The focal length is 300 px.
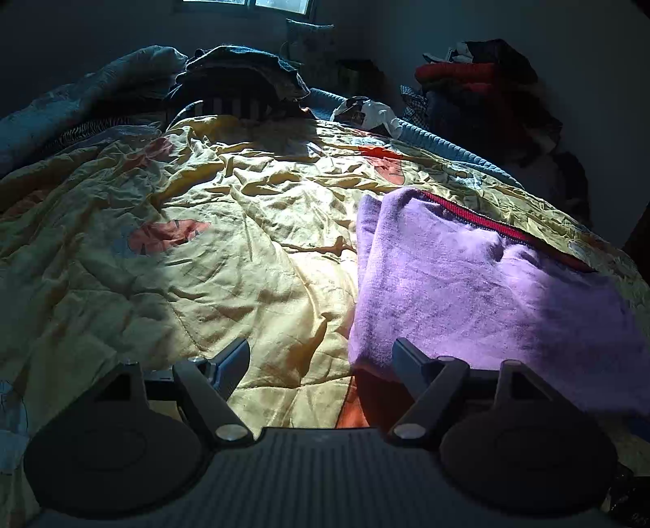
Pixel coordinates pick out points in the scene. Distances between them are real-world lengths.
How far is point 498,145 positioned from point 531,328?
140.8 cm

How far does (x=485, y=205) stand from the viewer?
475 mm

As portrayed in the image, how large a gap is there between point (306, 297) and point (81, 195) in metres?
0.30

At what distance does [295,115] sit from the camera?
0.64 m

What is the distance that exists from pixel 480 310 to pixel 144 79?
3.408ft

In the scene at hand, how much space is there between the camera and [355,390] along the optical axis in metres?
0.19

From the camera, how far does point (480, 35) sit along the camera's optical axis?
1441 millimetres

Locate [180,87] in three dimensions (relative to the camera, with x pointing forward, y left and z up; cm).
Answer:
(53.6, 31.5, 40.8)

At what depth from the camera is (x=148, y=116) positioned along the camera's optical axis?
569 mm

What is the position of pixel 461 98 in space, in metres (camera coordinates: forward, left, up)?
(1.194, -0.683, 0.830)

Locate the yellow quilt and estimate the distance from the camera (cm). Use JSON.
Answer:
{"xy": [202, 264], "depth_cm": 24.6}

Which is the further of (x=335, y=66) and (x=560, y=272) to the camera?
(x=335, y=66)

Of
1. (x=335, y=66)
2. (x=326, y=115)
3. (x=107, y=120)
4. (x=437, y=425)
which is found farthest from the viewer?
(x=335, y=66)

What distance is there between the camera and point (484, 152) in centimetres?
126.4

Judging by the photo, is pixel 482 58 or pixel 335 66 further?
pixel 335 66

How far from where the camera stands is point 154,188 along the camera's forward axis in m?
0.31

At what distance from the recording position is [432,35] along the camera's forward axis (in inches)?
66.66

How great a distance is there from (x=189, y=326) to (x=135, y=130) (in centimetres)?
46.5
